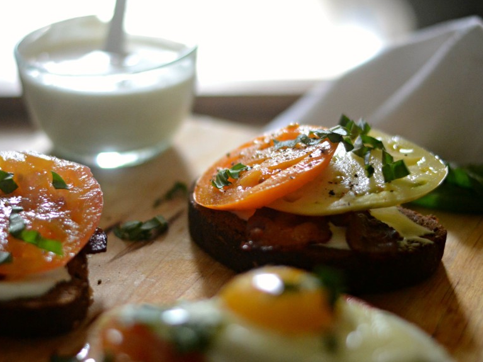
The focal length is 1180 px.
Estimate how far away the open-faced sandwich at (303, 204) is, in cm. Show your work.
Opposite edges: (195, 183), (447, 232)
Actual size ≈ 12.2 cm
Size in pixels = √((447 − 195)² + (232 − 183)²) = 257 px
Distance = focal length × actual size ÷ size in pixels = 1180 × 12.2 ÷ 257 = 56.0 cm
